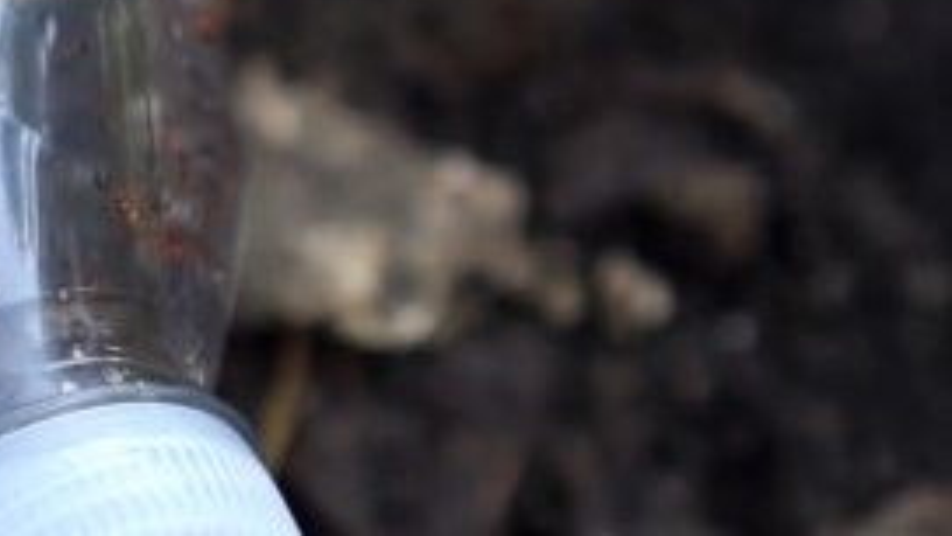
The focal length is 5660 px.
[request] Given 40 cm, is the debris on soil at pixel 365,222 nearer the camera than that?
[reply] no
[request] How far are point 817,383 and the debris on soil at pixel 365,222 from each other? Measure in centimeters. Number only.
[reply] 3.9
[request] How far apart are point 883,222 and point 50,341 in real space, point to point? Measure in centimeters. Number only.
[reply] 11.2
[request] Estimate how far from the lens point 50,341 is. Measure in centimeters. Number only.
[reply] 39.3
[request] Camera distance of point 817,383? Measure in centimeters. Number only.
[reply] 46.5
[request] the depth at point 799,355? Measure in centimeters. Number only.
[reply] 46.8
